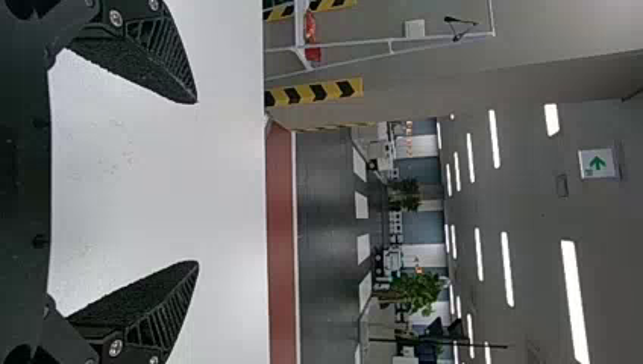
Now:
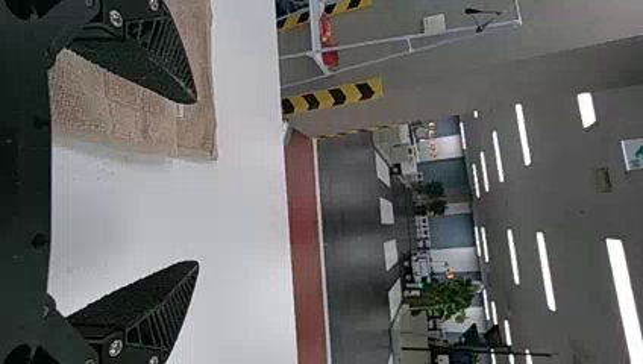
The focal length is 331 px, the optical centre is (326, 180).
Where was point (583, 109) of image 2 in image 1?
[548, 119]
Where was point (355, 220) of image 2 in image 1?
[330, 214]
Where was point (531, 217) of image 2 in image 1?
[497, 217]
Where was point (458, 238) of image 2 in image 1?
[429, 235]
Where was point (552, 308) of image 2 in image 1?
[511, 304]
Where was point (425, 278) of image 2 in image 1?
[395, 272]
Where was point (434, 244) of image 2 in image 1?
[406, 240]
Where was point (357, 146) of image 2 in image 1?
[334, 140]
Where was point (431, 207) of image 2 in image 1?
[405, 203]
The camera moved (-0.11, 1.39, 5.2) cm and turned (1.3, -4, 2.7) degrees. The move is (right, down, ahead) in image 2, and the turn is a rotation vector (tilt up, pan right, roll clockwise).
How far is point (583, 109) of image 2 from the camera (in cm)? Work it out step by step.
In image 1: (548, 119)
Lens distortion: small
Corrected for the turn = (548, 119) rotated by (-1.3, 4, -2.7) degrees = (579, 112)
Shift in x = 579 − 583 = -4 px, too small to triangulate
Depth ≈ 350.8 cm
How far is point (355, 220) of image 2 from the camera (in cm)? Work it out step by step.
In image 1: (330, 214)
Lens distortion: small
Corrected for the turn = (330, 214) rotated by (-1.3, 4, -2.7) degrees = (355, 221)
Shift in y = 221 − 220 = 1 px, too small to triangulate
Depth ≈ 441.1 cm
